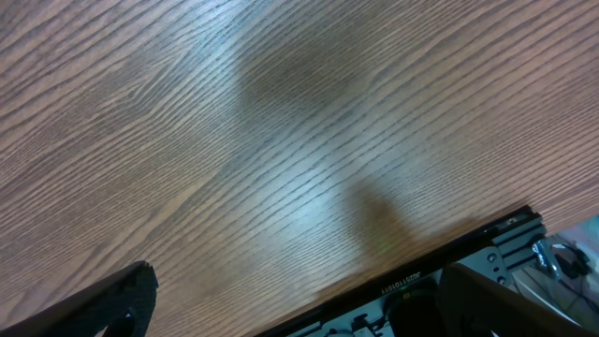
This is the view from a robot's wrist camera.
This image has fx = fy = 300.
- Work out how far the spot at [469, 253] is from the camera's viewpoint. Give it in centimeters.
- Its depth is about 30.1 cm.
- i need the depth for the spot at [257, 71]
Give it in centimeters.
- 23.3 cm from the camera.
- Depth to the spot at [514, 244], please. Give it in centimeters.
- Close to 30.4 cm.
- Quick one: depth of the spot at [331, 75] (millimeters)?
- It's 238 mm away.
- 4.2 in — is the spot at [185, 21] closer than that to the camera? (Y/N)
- N
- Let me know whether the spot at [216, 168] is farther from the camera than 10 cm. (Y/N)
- Y
